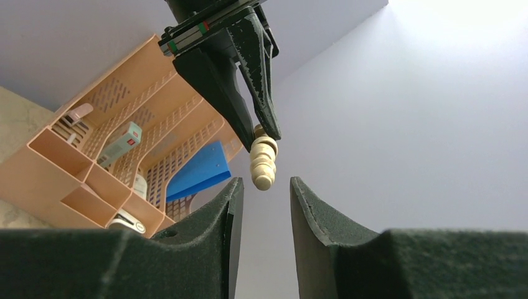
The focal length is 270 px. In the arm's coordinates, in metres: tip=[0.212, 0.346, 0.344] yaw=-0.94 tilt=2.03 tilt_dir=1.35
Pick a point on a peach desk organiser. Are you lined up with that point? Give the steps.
Peach desk organiser: at (33, 169)
Where the gripper would land, going straight down: (266, 181)
Gap right in the image ≈ -0.174 m
Gap up in the image ≈ 0.213 m
Image right, in the arm's axes = (cos(yaw), sin(yaw)) = (cos(-0.94), sin(-0.94)) = (0.590, -0.808)
Image up, in the arm's axes = (-sin(yaw), cos(yaw)) = (0.808, 0.590)
Move = gap right × image right + gap up × image up = -0.174 × (0.590, -0.808) + 0.213 × (0.808, 0.590) = (0.069, 0.266) m
Target = tip + move = (0.212, 0.346) + (0.069, 0.266) = (0.281, 0.612) m
Distance to move = √(0.069² + 0.266²) = 0.275 m
Lined up (within 0.02 m)? 0.275 ≥ 0.02, so no
